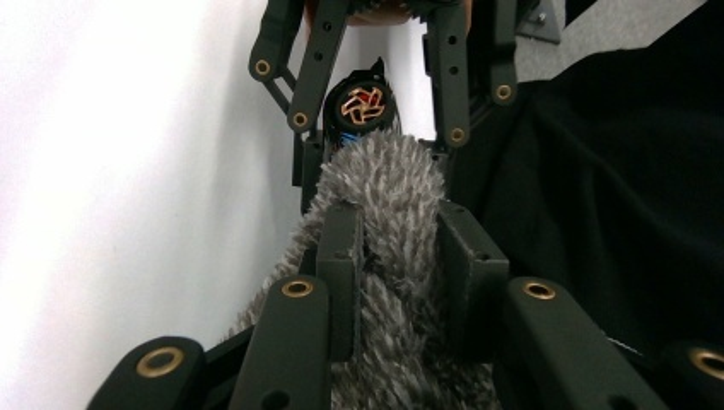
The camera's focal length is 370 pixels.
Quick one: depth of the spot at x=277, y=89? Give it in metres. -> The depth is 0.149 m.
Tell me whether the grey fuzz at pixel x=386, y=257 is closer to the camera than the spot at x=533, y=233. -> Yep
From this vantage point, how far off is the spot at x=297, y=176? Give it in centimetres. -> The camera is 16.1 cm from the spot at x=297, y=176.
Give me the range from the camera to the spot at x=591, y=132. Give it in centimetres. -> That's 30.7 cm.
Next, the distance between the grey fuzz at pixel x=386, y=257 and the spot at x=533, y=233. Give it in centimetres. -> Straight line: 23.1 cm.
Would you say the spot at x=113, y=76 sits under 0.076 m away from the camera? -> Nope
